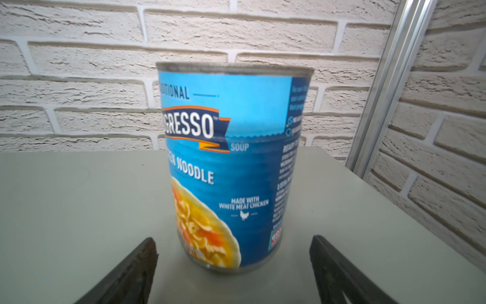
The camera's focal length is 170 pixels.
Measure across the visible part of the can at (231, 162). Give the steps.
True size ≈ 10.8 cm
Opposite edges: (229, 272), (234, 64)
Size in the image = √((234 − 229)² + (272 − 64)²) = 208 px
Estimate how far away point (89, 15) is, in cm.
24.8
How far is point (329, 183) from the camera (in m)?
0.192
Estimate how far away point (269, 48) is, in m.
0.287
